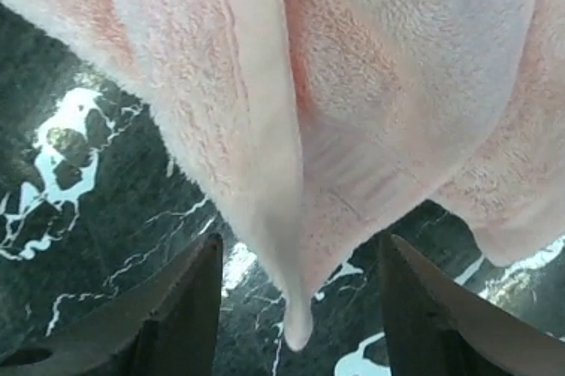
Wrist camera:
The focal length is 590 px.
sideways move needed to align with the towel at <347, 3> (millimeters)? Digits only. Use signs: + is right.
12

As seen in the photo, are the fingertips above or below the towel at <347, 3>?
below

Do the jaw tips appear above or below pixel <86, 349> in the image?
above

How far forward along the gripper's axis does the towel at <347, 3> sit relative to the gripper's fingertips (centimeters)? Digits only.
4

